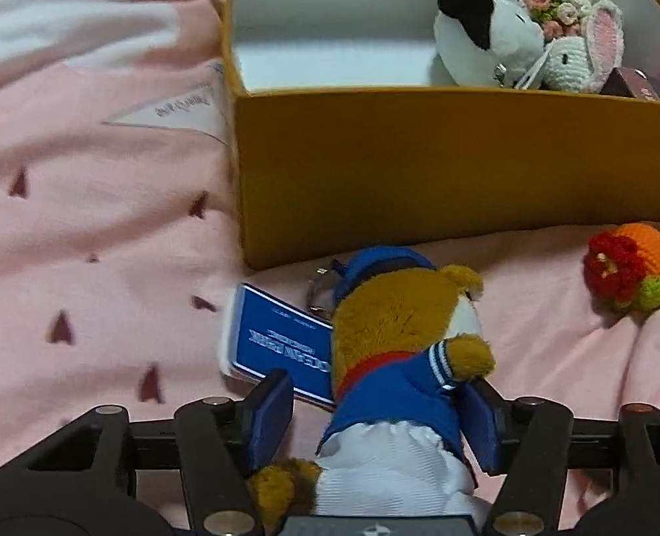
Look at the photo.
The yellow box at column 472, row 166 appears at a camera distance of 21.5 centimetres.
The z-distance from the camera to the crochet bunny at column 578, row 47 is 29.2 centimetres.
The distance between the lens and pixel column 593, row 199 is 26.3 centimetres.
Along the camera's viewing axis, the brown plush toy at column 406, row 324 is 13.7 centimetres out.
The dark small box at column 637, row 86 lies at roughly 23.2 centimetres from the camera.
